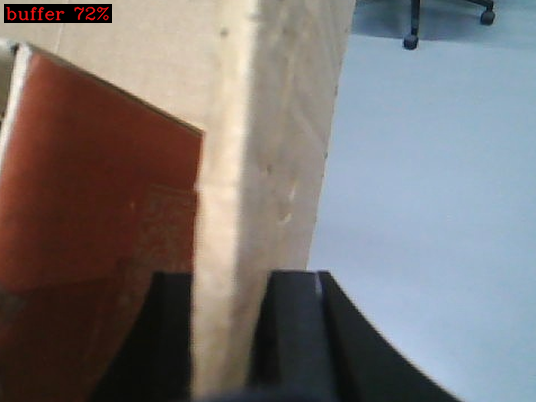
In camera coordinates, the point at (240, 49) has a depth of 9.7 cm.
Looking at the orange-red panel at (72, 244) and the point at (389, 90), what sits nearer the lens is the orange-red panel at (72, 244).
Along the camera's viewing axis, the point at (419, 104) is 124.7 cm out.
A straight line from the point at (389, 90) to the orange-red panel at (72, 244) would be 122.9 cm long.
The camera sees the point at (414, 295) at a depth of 112.9 cm.
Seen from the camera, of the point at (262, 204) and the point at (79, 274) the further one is the point at (79, 274).
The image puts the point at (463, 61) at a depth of 143.6 cm.
